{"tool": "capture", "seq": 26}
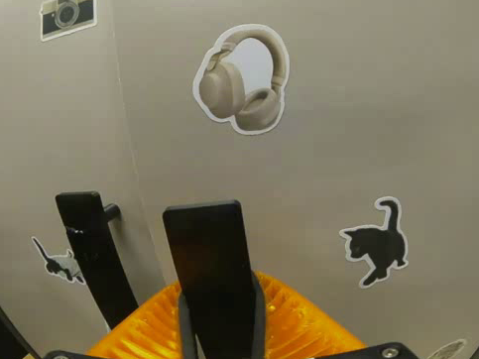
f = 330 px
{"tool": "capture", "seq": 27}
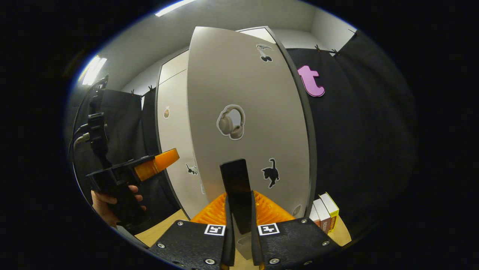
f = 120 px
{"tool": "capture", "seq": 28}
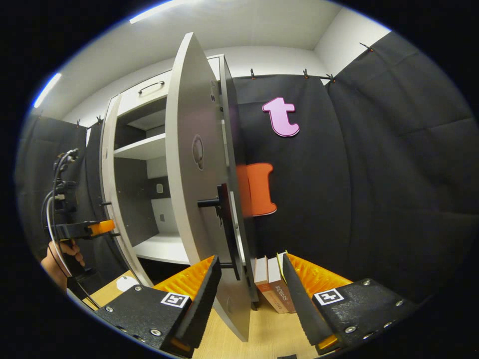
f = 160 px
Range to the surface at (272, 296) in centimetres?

33.2 cm from the camera.

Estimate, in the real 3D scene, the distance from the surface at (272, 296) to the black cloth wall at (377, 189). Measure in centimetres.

Looks like 74.3 cm.

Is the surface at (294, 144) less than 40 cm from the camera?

No

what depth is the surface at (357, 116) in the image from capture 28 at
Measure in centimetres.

Close to 64.6 cm.

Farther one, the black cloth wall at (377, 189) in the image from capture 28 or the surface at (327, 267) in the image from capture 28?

It's the surface at (327, 267) in the image from capture 28.

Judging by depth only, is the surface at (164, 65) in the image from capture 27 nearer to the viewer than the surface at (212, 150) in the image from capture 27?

No

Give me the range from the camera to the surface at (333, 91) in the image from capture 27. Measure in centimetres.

Somewhere near 54.0 cm.

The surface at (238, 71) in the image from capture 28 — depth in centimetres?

It's 84.9 cm away.

